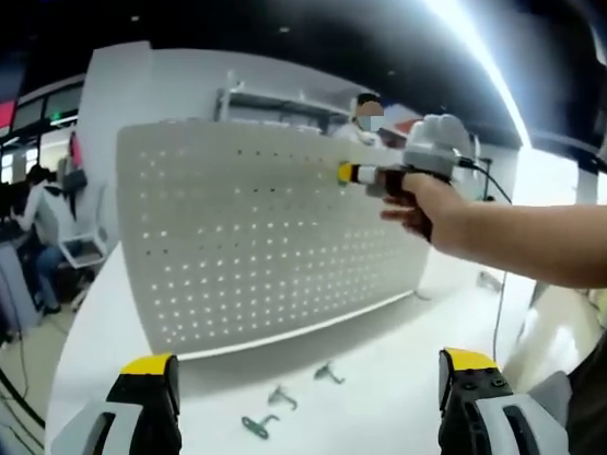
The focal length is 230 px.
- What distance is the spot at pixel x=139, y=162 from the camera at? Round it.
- 23 cm
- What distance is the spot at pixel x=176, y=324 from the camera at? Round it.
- 30 cm
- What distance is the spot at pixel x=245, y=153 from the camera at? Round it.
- 30 cm
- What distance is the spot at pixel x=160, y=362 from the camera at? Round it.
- 8 cm
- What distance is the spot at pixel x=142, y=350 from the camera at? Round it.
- 31 cm
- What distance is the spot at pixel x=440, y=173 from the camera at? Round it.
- 22 cm
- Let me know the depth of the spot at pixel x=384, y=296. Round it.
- 56 cm
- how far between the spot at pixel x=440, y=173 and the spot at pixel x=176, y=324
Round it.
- 42 cm
